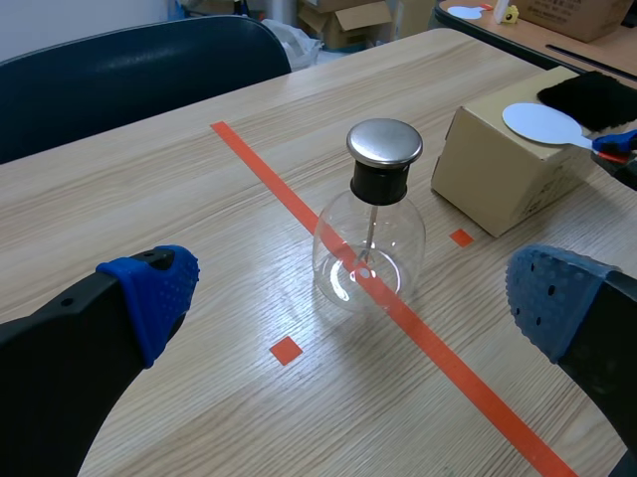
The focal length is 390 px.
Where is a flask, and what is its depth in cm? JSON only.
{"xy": [370, 228], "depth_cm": 28.6}
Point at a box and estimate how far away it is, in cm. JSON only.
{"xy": [584, 20], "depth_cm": 71.9}
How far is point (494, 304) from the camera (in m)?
0.357
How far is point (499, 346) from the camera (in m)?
0.331
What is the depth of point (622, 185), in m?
0.474
